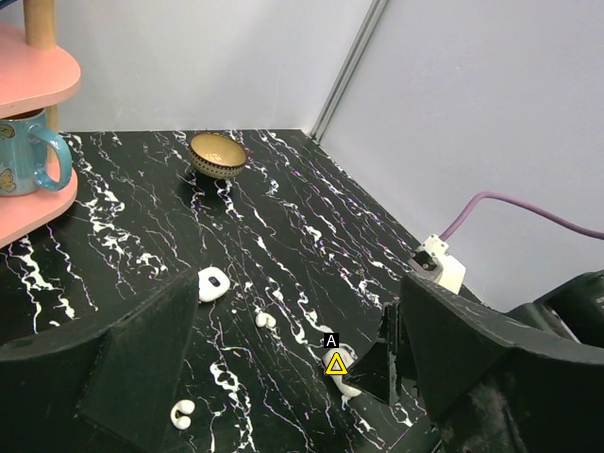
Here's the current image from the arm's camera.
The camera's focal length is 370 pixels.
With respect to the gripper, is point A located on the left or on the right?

right

